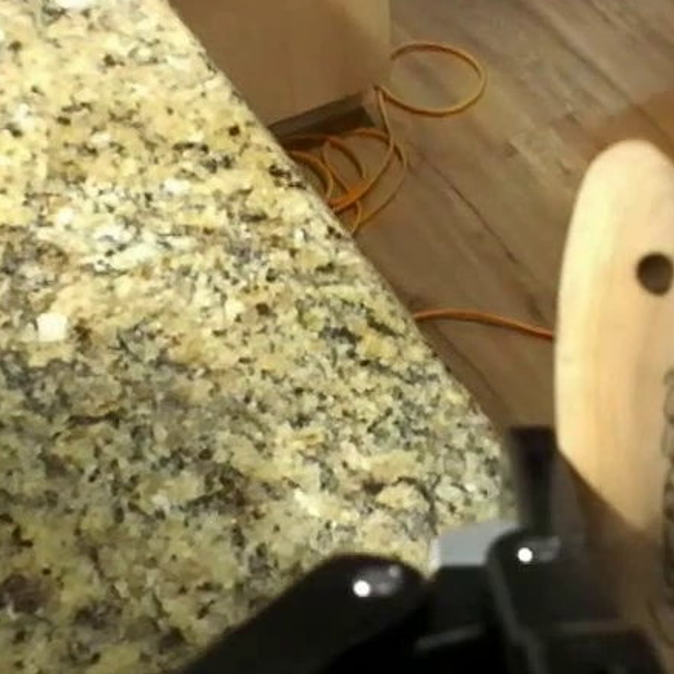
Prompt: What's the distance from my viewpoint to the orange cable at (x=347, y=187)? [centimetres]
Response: 173.8cm

